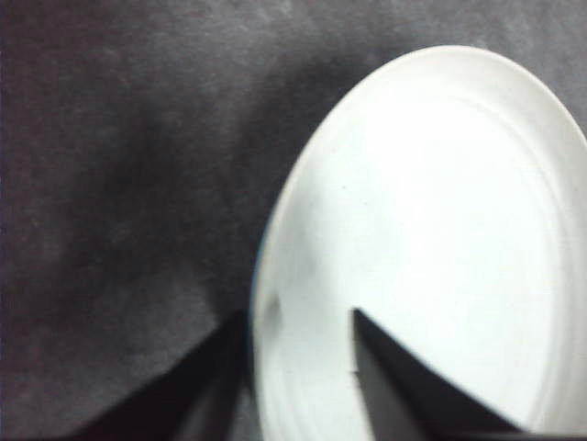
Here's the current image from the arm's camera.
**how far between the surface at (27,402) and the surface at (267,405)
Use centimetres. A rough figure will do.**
Approximately 7 centimetres

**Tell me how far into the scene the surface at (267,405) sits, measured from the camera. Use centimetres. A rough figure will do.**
Approximately 14 centimetres

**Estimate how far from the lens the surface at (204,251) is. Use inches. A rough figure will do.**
Approximately 6 inches

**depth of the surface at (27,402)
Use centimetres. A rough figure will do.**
Approximately 13 centimetres

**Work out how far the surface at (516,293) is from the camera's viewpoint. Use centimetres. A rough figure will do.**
Approximately 21 centimetres

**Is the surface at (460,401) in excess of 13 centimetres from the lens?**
Nope

